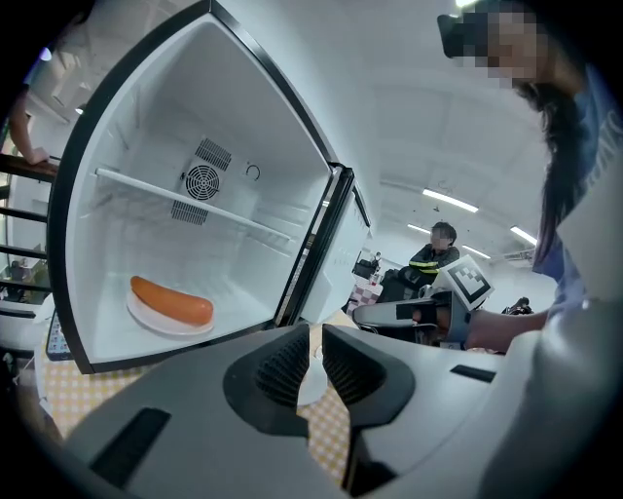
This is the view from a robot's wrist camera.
### Next: the spot at pixel (405, 134) or the spot at pixel (439, 231), which is closer to the camera?
the spot at pixel (439, 231)

### quick q: the spot at pixel (419, 239) under 690 centimetres from the cam?
yes

### Estimate the distance from the camera to the spot at pixel (326, 211).
35.6 centimetres

### Depth comparison between the spot at pixel (209, 254) and the spot at pixel (422, 296): which is farther?
the spot at pixel (209, 254)

### From where this photo was taken, how far away is the spot at pixel (375, 247)?
573.7 centimetres

### Quick check: how far is the spot at pixel (439, 231) from the spot at pixel (422, 296)?
127.8 centimetres

